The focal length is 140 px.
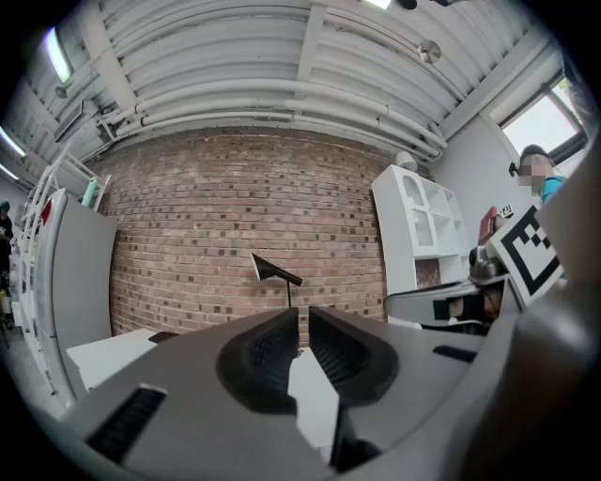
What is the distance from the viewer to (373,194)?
1155 mm

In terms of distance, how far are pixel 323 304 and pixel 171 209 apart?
1.257 m

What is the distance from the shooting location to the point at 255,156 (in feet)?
3.357

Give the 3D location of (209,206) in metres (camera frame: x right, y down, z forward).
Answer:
(-0.625, -0.235, 0.865)

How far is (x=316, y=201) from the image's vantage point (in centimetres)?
102.6

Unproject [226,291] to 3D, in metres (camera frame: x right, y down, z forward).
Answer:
(-0.446, 0.310, 0.773)

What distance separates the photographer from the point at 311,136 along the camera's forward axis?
119.2 centimetres

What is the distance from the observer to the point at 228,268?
2.648ft

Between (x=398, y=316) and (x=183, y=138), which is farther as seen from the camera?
(x=183, y=138)

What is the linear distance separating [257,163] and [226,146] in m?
0.358

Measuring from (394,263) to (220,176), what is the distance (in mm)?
1404

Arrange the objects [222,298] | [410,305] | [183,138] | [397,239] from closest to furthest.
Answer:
1. [410,305]
2. [222,298]
3. [397,239]
4. [183,138]

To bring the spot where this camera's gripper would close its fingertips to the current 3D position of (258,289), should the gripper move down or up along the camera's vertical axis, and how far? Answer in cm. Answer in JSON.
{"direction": "down", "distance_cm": 24.6}

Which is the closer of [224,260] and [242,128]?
[224,260]

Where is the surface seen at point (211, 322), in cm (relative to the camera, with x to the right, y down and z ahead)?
(-54.0, 50.0, 70.7)

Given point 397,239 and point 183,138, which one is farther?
point 183,138

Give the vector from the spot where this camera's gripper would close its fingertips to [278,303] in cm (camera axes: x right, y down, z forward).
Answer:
(-14.4, 33.4, 70.5)

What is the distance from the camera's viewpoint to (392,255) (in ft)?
2.894

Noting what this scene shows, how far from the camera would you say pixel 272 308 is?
80.2cm

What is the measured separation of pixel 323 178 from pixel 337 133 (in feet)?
2.189

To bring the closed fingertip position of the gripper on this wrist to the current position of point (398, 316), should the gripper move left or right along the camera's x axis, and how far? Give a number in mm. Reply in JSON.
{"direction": "right", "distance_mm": 104}

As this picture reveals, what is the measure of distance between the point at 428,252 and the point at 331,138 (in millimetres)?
1328

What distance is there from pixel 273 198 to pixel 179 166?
0.867m

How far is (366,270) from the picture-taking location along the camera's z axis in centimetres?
97.5

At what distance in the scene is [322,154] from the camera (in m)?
1.155

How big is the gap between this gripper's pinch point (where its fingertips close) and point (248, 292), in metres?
0.804

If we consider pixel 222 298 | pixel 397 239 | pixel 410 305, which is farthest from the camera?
pixel 397 239
